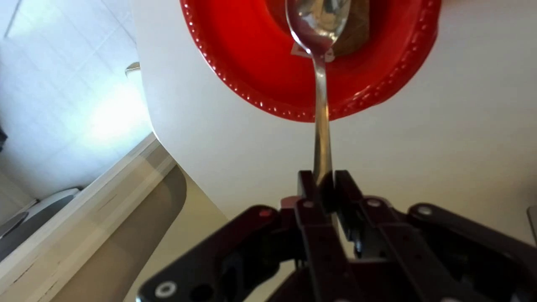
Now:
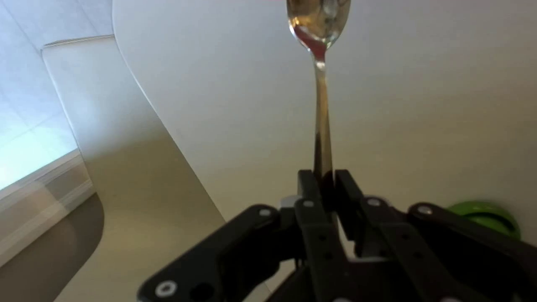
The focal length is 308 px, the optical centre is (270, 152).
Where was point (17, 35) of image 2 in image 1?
[112, 21]
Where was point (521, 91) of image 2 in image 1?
[422, 190]
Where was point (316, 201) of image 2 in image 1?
on the gripper
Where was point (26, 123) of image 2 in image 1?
[130, 91]
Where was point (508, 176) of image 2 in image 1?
hidden
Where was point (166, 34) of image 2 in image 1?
[182, 133]
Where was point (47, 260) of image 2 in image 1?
[153, 212]
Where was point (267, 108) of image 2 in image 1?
[250, 177]
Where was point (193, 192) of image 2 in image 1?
hidden
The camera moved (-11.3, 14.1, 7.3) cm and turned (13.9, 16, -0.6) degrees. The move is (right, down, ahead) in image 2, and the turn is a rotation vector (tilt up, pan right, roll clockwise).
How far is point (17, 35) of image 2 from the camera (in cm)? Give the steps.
Same point in image 1: (112, 21)
Lens distortion: small
Without the rotation = (112, 21) rotated by (-13.9, -16, 0.6) degrees = (2, 83)
Parallax in y = 83 − 35 = 48 px
Pixels from centre = 83 − 152 = -69 px
Depth = (focal length × move down − pixels from centre × move ahead) / parallax = (308 × 14.1 − (-69) × 7.3) / 48 = (4342.8 − (-503.7)) / 48 = 4846.5 / 48 = 101.0 cm
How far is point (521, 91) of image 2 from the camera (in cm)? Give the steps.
Same point in image 1: (422, 190)
Lens distortion: small
Without the rotation = (422, 190) rotated by (-13.9, -16, 0.6) degrees = (330, 264)
Parallax in x = 330 − 521 = -191 px
Pixels from centre = 330 − 270 = 60 px
Depth = (focal length × move right − pixels from centre × move ahead) / parallax = (308 × (-11.3) − 60 × 7.3) / (-191) = (-3480.4 − 438) / (-191) = -3918.4 / (-191) = 20.5 cm
